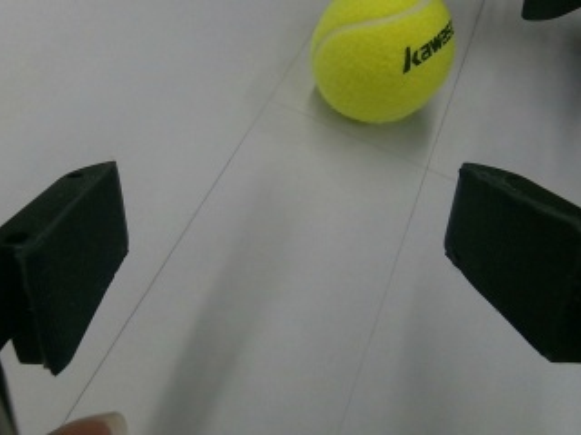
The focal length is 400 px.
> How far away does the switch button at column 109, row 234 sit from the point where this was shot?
I can't spot any switch button.
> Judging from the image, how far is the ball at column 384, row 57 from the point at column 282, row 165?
about 6.7 centimetres
